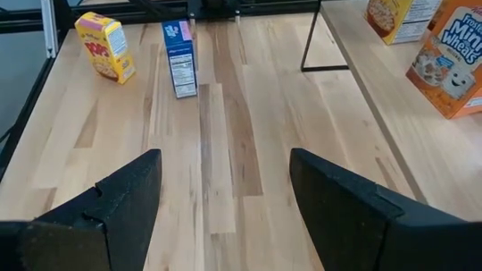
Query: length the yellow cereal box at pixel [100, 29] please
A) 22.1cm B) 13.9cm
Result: B
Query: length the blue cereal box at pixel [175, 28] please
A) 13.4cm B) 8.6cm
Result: A
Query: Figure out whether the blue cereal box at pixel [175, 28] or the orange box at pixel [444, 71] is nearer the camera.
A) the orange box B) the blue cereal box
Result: A
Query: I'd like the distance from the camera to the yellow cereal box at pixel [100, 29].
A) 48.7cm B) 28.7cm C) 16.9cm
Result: A
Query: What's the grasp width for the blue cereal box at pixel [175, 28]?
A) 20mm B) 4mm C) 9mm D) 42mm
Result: D
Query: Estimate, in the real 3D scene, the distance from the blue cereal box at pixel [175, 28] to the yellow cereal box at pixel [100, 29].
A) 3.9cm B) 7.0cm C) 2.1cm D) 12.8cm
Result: D
